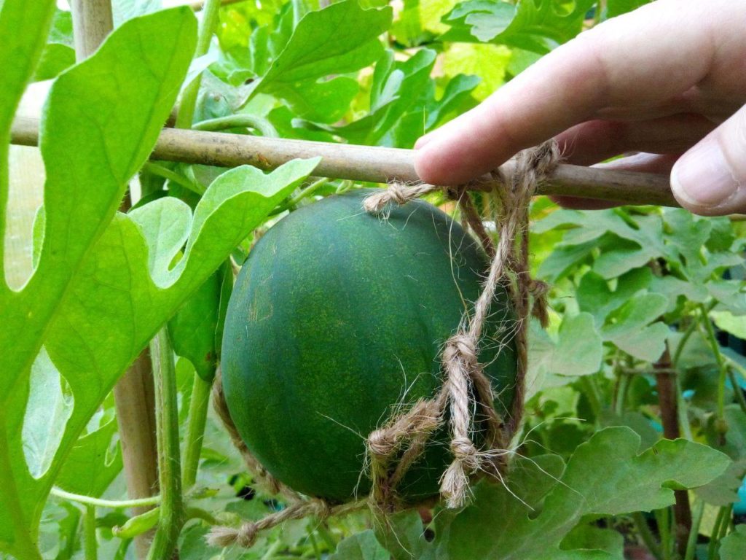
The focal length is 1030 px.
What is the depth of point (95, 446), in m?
0.332
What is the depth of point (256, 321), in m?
0.267
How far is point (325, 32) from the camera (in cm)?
33.0
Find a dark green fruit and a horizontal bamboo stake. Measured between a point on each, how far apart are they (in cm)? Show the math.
Dark green fruit: pixel (352, 339), depth ≈ 25.6 cm
Horizontal bamboo stake: pixel (369, 162), depth ≈ 26.9 cm
Offset in the image plane ≈ 4.6 cm
Depth offset = 26.9 - 25.6 = 1.3 cm
Distance = √(offset in the image plane² + depth offset²) = √(4.6² + 1.3²) = 4.8 cm
